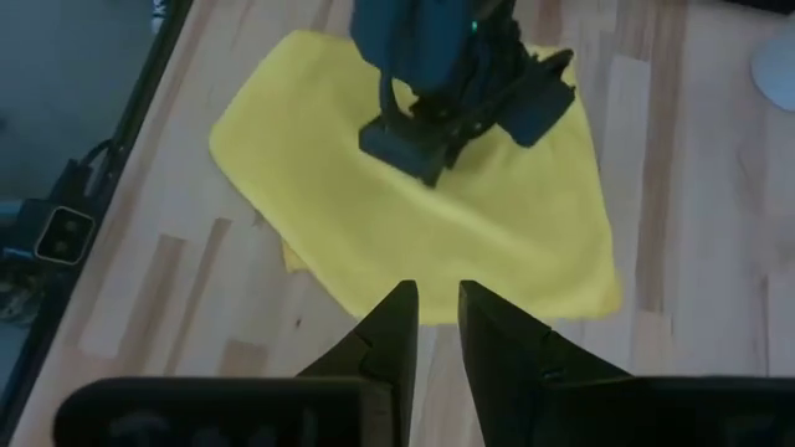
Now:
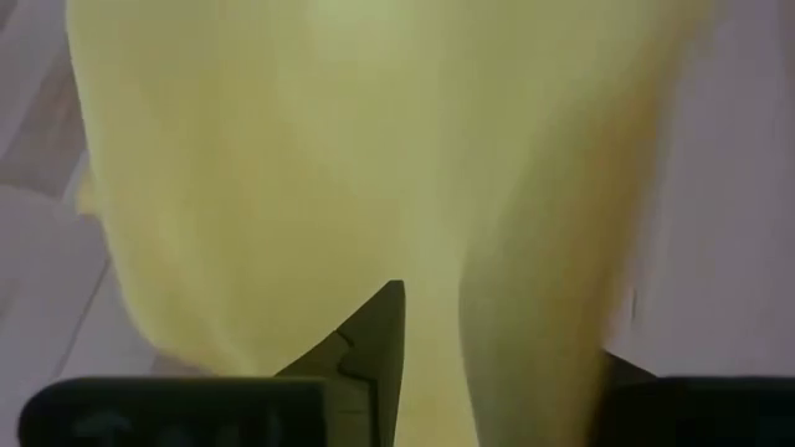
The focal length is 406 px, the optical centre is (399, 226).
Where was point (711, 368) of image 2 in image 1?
[706, 355]
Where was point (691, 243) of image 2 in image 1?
[694, 294]
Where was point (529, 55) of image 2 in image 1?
[610, 190]
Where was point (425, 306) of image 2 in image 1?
[573, 331]
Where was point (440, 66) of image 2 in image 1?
[565, 196]
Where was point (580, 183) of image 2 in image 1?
[640, 262]
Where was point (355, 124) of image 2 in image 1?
[523, 231]
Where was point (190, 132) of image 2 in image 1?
[433, 237]
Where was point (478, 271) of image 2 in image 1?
[596, 312]
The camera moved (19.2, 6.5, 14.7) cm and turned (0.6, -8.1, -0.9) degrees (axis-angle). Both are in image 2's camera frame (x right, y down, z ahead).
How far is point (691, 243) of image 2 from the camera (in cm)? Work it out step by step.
In image 1: (694, 294)
Lens distortion: small
Without the rotation = (694, 294) rotated by (-0.6, 8.1, 0.9) degrees = (792, 313)
Shift in x = 792 - 691 = 101 px
Pixels from centre = 792 - 399 = 393 px
Depth = (focal length * move right - pixels from centre * move ahead) / shift = (406 * 19.2 - 393 * 14.7) / 101 = (7795.2 - 5777.1) / 101 = 2018.1 / 101 = 20.0 cm
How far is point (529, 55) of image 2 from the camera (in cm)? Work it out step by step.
In image 1: (610, 190)
Lens distortion: small
Without the rotation = (610, 190) rotated by (-0.6, 8.1, 0.9) degrees = (690, 195)
Shift in x = 690 - 529 = 161 px
Pixels from centre = 690 - 399 = 291 px
Depth = (focal length * move right - pixels from centre * move ahead) / shift = (406 * 19.2 - 291 * 14.7) / 161 = (7795.2 - 4277.7) / 161 = 3517.5 / 161 = 21.8 cm
